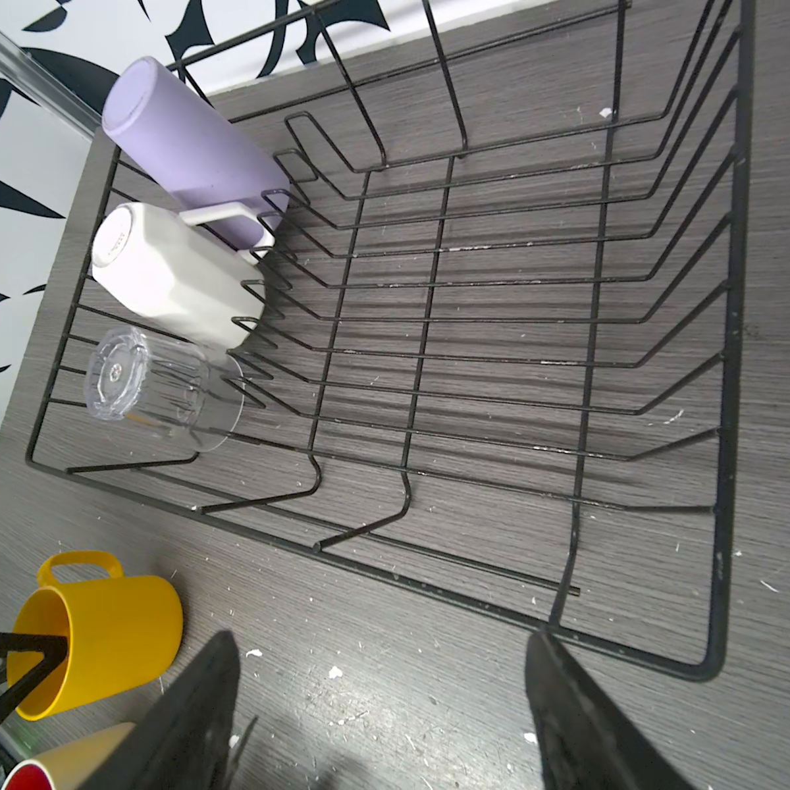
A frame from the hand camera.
Query: If the image is revealed gradually from the bottom up, which of the lilac tumbler @ (182, 141) or the yellow mug @ (120, 615) appears first?
Result: The yellow mug.
Query: Taking leftward in the camera view as positive, is the sideways position of the yellow mug @ (120, 615) minus that of the gripper positive or negative?
Result: Positive.
Query: Coming at the yellow mug @ (120, 615) from the side nearest the gripper: is that from the right or left in the image?
Result: Right.
